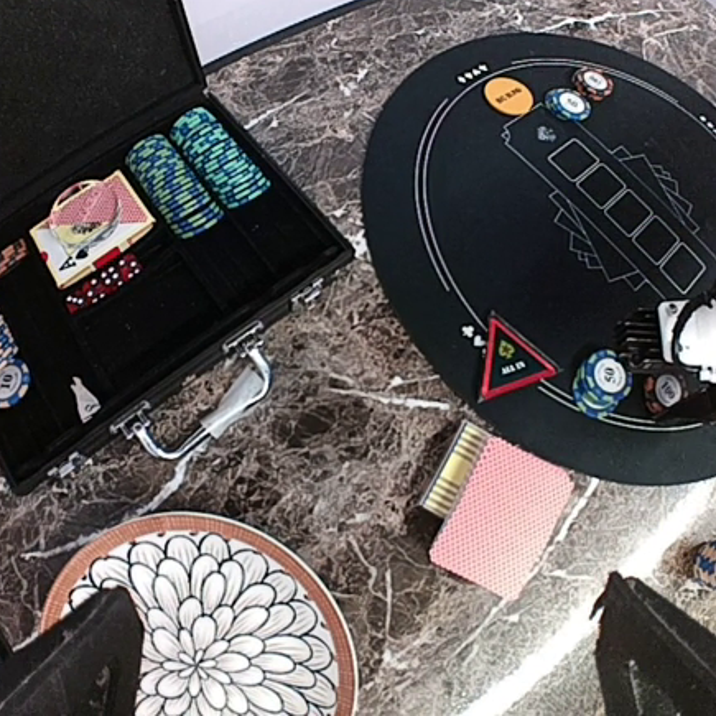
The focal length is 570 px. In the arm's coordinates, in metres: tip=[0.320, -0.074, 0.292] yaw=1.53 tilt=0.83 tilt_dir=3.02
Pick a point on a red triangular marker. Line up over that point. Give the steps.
Red triangular marker: at (514, 366)
Where the gripper would land: (335, 573)
Error right in the picture ≈ 0.131 m
Error up in the picture ≈ 0.142 m
Picture right, in the arm's axes = (cos(yaw), sin(yaw)) = (cos(1.53), sin(1.53)) = (0.041, 0.999)
Picture up, in the arm's axes = (-sin(yaw), cos(yaw)) = (-0.999, 0.041)
Move = error right × picture right + error up × picture up = 0.131 × (0.041, 0.999) + 0.142 × (-0.999, 0.041) = (-0.136, 0.137) m
Target = tip + move = (0.320, -0.074) + (-0.136, 0.137) = (0.184, 0.063) m
Distance to move = √((-0.136)² + 0.137²) = 0.193 m
Lined up to begin with (within 0.02 m)? 0.193 ≥ 0.02, so no
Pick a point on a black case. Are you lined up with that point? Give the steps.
Black case: at (5, 78)
Where the gripper would land: (335, 573)
Error right in the picture ≈ -0.247 m
Error up in the picture ≈ 0.312 m
Picture right, in the arm's axes = (cos(yaw), sin(yaw)) = (cos(1.53), sin(1.53)) = (0.041, 0.999)
Picture up, in the arm's axes = (-sin(yaw), cos(yaw)) = (-0.999, 0.041)
Move = error right × picture right + error up × picture up = -0.247 × (0.041, 0.999) + 0.312 × (-0.999, 0.041) = (-0.322, -0.234) m
Target = tip + move = (0.320, -0.074) + (-0.322, -0.234) = (-0.002, -0.308) m
Distance to move = √((-0.322)² + (-0.234)²) = 0.398 m
Lined up (within 0.02 m)? 0.398 ≥ 0.02, so no
